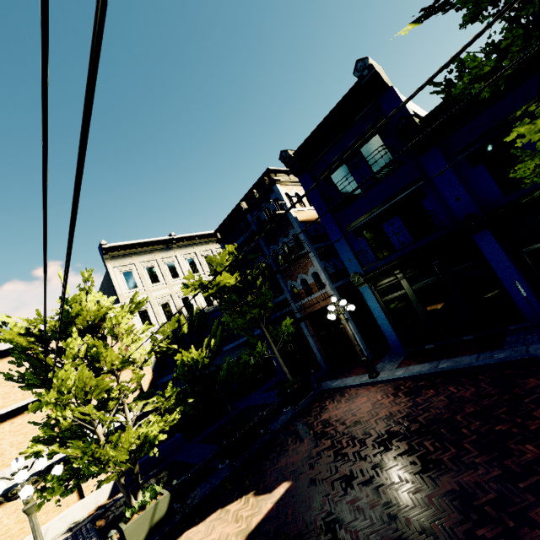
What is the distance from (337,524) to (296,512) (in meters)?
1.22

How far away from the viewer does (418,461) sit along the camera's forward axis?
585cm

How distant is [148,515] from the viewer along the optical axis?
306 inches

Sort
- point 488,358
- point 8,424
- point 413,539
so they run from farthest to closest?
point 8,424, point 488,358, point 413,539

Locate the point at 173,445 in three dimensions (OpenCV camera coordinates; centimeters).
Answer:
(-536, 972, 1499)

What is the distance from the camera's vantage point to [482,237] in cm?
948

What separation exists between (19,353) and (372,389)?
12.2 m

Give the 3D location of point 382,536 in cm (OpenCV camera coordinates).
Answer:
(193, 456, 462)

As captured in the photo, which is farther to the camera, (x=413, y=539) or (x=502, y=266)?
(x=502, y=266)

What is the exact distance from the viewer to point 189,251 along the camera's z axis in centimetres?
2266

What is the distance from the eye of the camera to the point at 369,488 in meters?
5.81

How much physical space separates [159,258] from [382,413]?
59.2ft

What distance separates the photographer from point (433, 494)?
4922mm

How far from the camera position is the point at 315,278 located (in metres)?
15.6

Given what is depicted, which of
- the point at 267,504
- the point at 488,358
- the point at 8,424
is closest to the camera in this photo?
the point at 267,504

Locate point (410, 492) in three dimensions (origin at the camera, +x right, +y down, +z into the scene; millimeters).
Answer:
(2709, 4288, 5207)

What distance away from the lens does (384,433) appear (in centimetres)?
745

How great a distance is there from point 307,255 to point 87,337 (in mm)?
10914

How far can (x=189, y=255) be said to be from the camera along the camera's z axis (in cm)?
2256

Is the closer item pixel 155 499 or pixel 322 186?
pixel 155 499

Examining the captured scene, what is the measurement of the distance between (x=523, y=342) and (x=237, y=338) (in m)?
17.4

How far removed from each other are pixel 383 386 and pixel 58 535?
47.8 feet

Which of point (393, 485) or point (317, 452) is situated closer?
point (393, 485)
